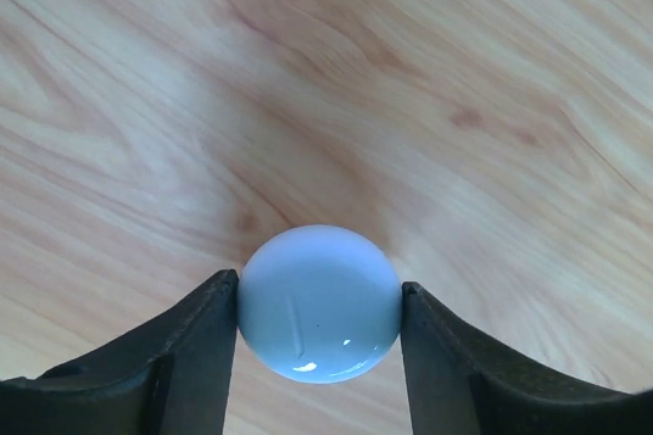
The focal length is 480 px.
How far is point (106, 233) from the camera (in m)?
0.16
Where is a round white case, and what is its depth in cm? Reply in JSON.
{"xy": [318, 322], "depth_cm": 12.8}
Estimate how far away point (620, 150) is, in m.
0.15
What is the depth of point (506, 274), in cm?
17.0
